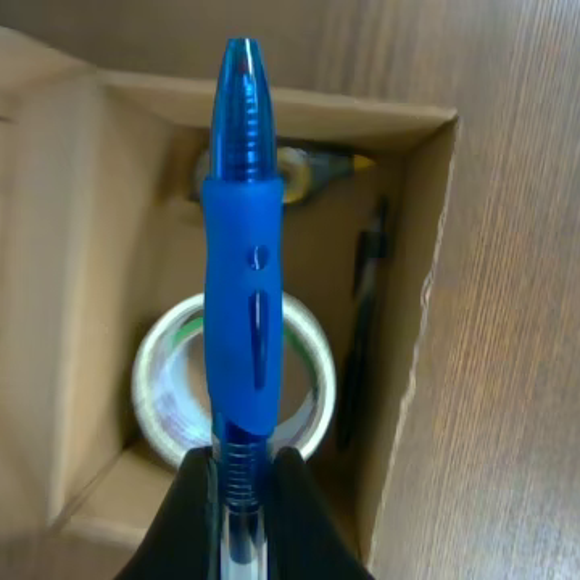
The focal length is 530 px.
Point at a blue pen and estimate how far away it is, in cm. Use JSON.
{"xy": [242, 194], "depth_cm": 7.8}
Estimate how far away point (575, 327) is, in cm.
28.3
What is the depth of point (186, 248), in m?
0.31
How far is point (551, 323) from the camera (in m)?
0.28
